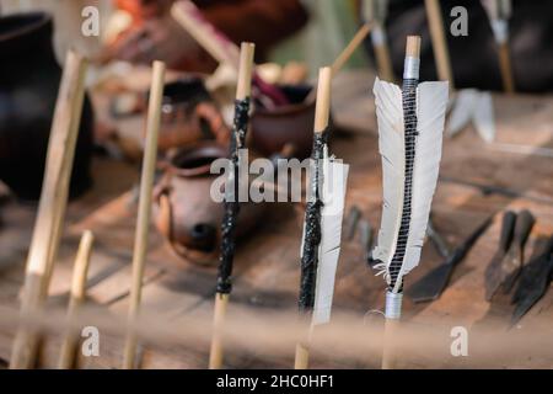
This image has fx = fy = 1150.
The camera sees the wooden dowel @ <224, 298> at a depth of 759 mm.
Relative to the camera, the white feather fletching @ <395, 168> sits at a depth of 677 mm.
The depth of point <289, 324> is 827 mm.
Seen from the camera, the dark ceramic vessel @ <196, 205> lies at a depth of 887 mm.
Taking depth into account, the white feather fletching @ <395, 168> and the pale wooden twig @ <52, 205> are 300 mm apart.
